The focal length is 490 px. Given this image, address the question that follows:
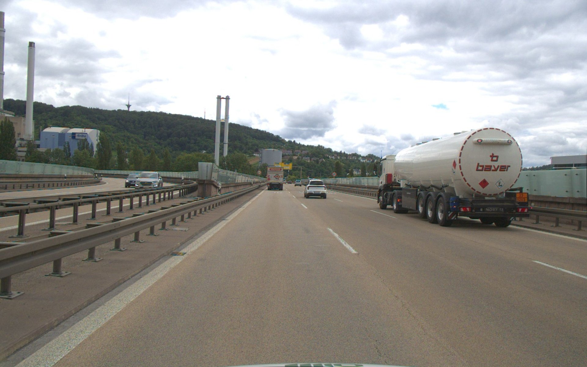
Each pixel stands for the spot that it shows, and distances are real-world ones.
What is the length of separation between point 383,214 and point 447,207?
5.89 m

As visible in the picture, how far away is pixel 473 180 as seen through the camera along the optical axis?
1635 cm

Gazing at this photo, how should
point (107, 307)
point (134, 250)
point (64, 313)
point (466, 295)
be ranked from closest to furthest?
point (64, 313) → point (107, 307) → point (466, 295) → point (134, 250)

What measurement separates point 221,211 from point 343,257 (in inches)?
540

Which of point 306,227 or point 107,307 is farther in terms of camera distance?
point 306,227

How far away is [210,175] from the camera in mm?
30113

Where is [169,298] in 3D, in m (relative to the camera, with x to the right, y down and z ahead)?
(-1.67, 1.47, 6.43)

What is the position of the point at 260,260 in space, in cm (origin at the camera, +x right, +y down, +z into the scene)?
(-74, 147, 955)

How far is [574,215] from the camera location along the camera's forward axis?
16321 millimetres

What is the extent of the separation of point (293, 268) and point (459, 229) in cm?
970

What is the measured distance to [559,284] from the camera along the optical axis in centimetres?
764

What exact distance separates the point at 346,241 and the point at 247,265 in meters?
4.30

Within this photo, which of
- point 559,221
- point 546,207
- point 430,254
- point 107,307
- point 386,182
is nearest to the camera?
point 107,307

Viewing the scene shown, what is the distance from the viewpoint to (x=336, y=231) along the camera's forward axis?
15118 mm

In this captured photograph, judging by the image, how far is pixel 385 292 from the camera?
6920 mm

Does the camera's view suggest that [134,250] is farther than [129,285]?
Yes

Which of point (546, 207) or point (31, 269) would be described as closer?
point (31, 269)

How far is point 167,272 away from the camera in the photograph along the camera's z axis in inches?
323

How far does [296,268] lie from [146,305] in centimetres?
330

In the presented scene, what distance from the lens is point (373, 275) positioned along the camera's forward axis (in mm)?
8132

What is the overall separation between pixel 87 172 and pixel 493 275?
69774 mm

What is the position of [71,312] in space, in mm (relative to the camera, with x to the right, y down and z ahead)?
(-2519, 1397, 5473)

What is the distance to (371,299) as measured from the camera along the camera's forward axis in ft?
21.4
